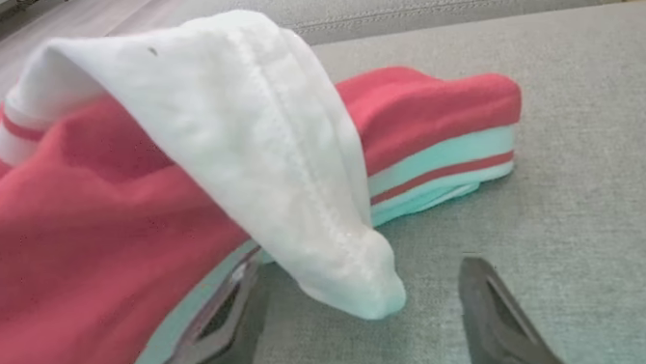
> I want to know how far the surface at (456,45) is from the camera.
The depth is 11.2 inches.
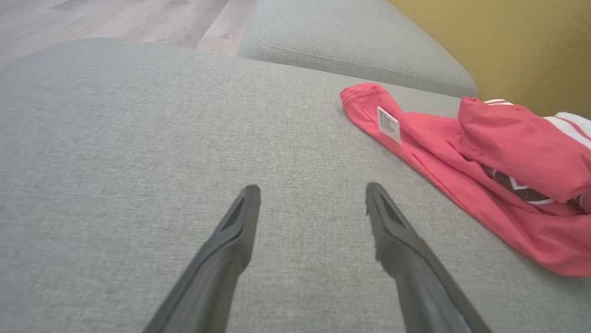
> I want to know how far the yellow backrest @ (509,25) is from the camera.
The depth is 23.0 inches.
